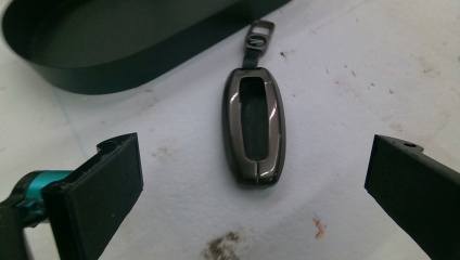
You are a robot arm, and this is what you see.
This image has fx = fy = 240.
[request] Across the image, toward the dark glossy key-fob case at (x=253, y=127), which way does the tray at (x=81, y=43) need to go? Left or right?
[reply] Right.
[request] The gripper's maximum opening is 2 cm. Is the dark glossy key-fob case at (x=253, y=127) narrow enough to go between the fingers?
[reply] Nope.
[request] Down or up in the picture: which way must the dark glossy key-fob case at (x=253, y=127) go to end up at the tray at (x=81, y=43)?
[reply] Up.
